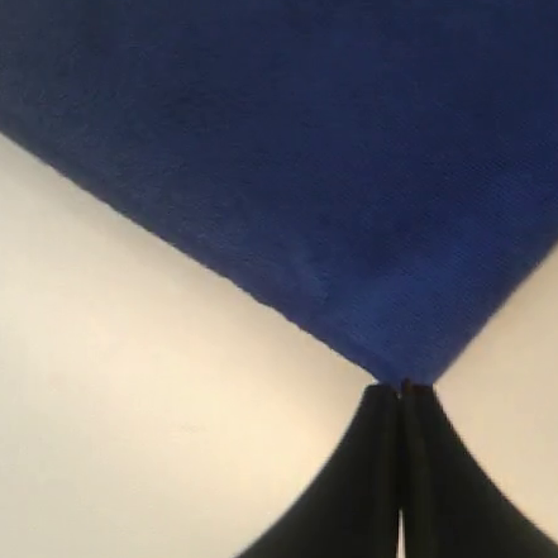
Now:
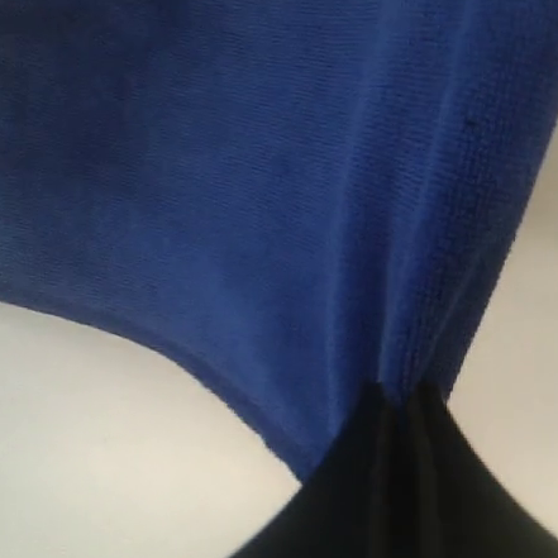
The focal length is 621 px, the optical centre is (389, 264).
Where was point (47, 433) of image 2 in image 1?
[117, 405]
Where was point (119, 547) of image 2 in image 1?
[150, 543]
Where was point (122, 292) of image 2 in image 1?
[254, 285]
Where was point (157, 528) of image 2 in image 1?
[196, 535]
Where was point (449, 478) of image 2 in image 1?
on the gripper
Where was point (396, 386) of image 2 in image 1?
on the gripper
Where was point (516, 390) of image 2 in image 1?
out of view
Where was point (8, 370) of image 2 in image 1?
[98, 326]
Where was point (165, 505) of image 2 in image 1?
[212, 514]
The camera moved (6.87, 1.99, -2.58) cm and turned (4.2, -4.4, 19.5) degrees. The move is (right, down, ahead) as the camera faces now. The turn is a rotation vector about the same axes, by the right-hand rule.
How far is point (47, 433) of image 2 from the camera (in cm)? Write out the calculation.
Match in image 1: (117, 405)
Lens distortion: small
With the camera's turn undone = (117, 405) rotated by (-4.2, 4.4, -19.5) degrees = (235, 524)
Parallax in x = 235 - 47 = 188 px
Pixels from centre = 235 - 389 = -154 px
Depth = (focal length * move right - pixels from centre * move ahead) / parallax = (621 * 6.87 - (-154) * (-2.58)) / 188 = (4266.27 - 397.32) / 188 = 3868.95 / 188 = 20.6 cm
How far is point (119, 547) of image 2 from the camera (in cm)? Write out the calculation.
Match in image 1: (150, 543)
Lens distortion: small
With the camera's turn undone = (150, 543) rotated by (-4.2, 4.4, -19.5) degrees = (309, 651)
Parallax in x = 309 - 119 = 190 px
Pixels from centre = 309 - 389 = -80 px
Depth = (focal length * move right - pixels from centre * move ahead) / parallax = (621 * 6.87 - (-80) * (-2.58)) / 190 = (4266.27 - 206.4) / 190 = 4059.87 / 190 = 21.4 cm
